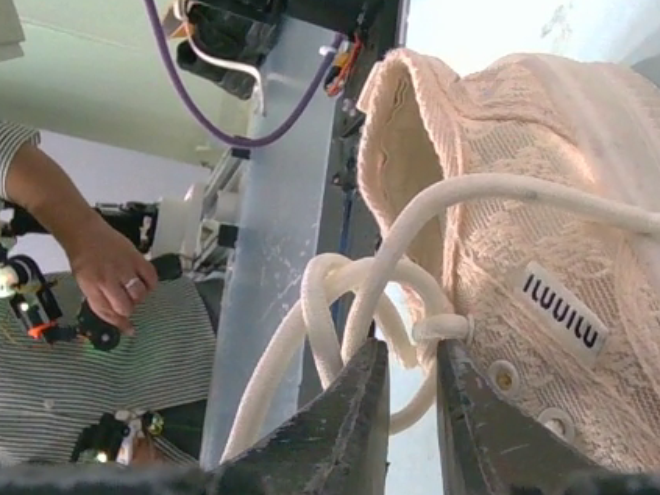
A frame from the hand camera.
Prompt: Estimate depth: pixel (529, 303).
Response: 0.140 metres.

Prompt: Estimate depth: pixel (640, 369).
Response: 0.122 metres.

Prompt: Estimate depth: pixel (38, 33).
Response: 1.838 metres.

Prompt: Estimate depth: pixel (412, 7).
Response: 0.434 metres.

